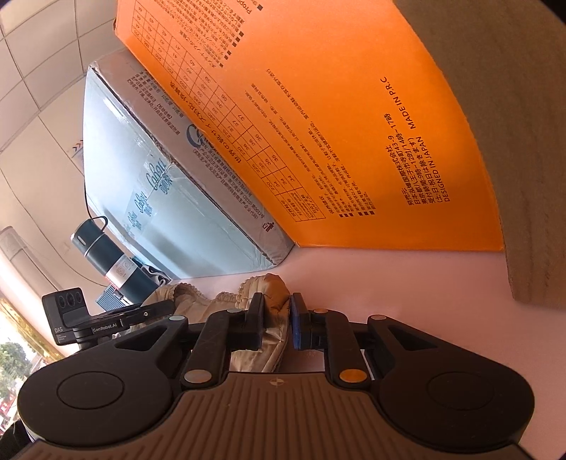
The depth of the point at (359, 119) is 10.8 cm.
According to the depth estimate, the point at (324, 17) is 7.7 cm from the camera.
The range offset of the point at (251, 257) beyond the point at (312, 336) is 17.8 cm.
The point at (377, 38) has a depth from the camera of 7.2 cm.
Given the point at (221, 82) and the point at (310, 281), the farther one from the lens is the point at (310, 281).
